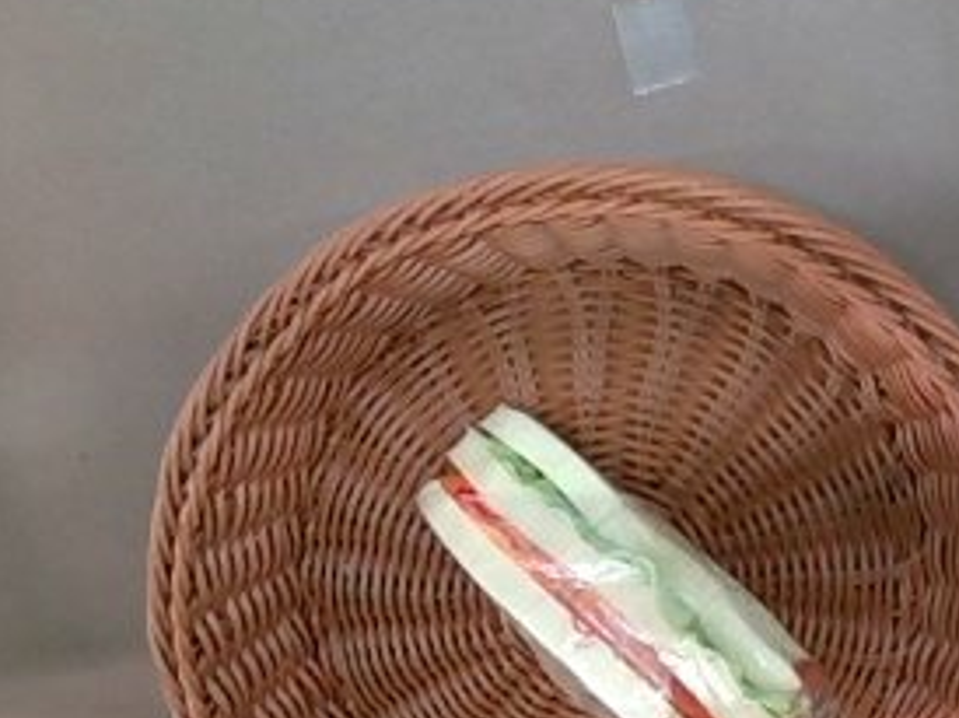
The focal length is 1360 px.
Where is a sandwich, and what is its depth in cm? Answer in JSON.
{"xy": [617, 614], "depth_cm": 39.8}
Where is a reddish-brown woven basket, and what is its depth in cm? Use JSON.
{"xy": [288, 656], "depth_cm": 48.3}
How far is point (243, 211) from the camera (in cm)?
47.4
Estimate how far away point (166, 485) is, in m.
0.434
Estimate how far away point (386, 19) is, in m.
0.458
